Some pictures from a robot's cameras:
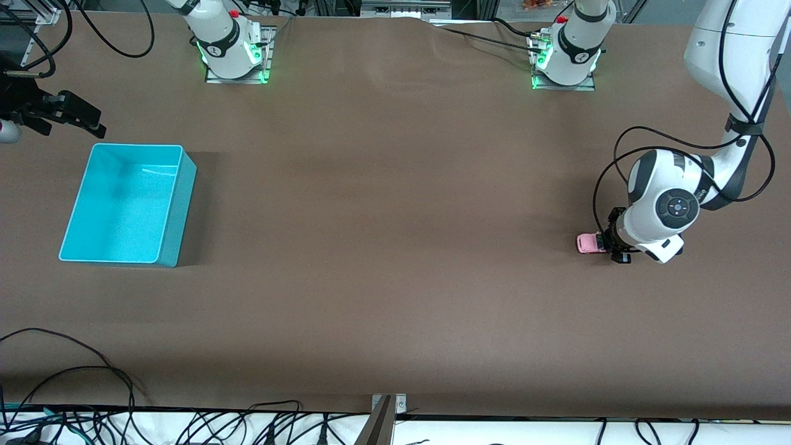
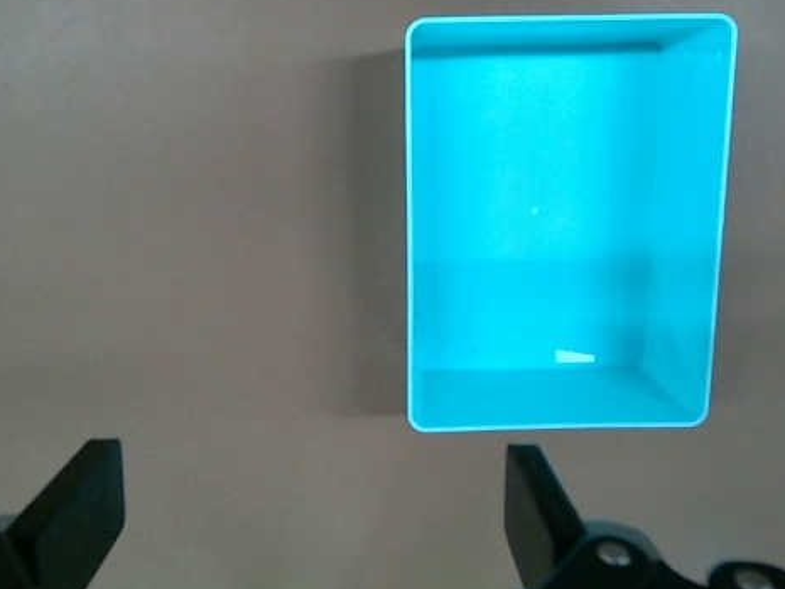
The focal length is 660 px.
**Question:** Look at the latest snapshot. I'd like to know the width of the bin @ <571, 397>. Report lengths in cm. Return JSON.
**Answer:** {"result_cm": 25.1}

